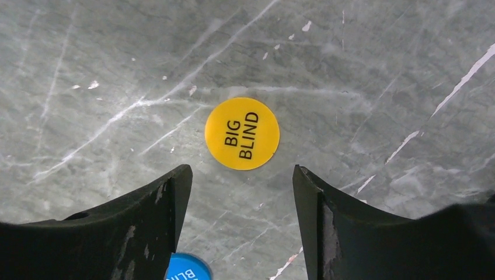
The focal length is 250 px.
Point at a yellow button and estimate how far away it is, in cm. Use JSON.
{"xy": [241, 133], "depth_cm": 17.0}
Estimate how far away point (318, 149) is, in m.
0.17
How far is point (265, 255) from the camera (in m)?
0.20
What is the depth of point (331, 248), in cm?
8.1
